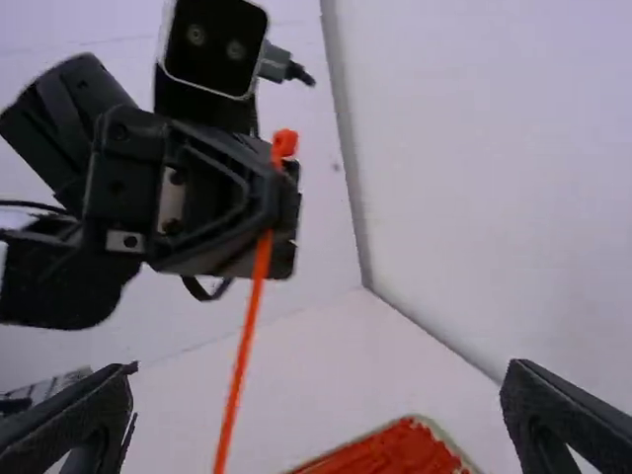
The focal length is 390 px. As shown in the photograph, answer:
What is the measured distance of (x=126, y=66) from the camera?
0.656 m

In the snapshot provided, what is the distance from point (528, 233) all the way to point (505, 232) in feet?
0.130

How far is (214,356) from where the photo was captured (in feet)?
2.563

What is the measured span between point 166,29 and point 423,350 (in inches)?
25.77

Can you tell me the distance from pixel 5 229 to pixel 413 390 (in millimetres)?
560

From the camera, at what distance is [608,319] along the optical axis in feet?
1.378

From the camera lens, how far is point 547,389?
7.7 cm

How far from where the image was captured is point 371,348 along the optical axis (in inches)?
28.56

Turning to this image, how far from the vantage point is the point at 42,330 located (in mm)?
714

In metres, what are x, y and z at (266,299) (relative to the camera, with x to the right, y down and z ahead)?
(-0.114, 0.129, 0.862)

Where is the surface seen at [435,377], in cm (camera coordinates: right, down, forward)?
(19.2, 22.0, 62.4)

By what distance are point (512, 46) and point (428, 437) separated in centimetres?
49.3

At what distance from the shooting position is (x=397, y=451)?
491 mm

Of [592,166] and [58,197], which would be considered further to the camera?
[592,166]

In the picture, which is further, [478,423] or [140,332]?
[140,332]

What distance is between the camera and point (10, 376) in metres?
0.712

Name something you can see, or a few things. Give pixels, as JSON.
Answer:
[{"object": "tie", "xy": [247, 335]}]

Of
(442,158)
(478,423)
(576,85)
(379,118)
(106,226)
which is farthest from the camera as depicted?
(379,118)
